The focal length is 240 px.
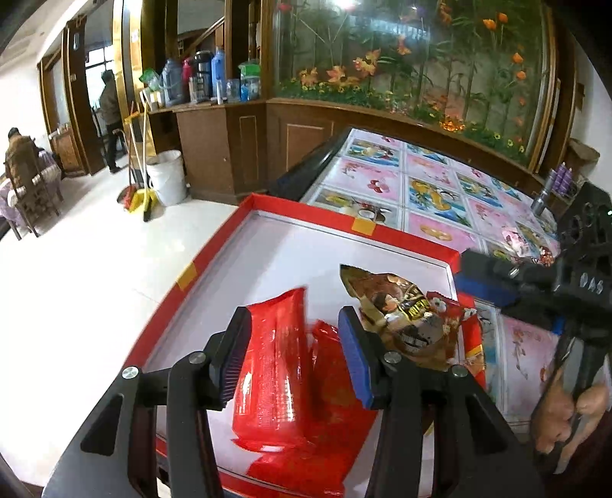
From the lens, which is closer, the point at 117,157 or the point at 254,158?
the point at 254,158

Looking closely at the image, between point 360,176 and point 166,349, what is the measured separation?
401 mm

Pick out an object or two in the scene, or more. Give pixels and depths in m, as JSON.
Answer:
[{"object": "bag", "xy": [401, 317], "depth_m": 0.143}, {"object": "bench", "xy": [439, 191], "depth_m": 0.397}, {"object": "red snack packet", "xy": [273, 367], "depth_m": 0.116}, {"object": "red box", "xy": [406, 236], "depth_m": 0.247}]

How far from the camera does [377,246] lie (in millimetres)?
259

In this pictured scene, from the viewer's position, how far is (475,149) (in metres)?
0.973

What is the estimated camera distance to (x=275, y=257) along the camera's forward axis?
0.768ft

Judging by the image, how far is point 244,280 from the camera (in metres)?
0.208

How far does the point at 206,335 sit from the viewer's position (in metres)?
0.165

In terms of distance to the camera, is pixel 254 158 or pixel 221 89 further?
pixel 254 158

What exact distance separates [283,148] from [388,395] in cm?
151.2

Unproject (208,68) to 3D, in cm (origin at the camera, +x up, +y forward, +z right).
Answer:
(125.4, 118.6, -59.1)

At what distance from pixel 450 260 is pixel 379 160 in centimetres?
32.1

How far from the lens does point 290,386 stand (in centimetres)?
10.6

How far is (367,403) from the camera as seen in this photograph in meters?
0.061

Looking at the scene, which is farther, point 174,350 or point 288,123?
point 288,123

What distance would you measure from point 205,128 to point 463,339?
1.566 metres

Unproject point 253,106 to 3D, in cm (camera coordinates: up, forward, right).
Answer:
(86.3, 120.6, -24.5)

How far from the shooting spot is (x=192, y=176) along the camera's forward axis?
1.583m
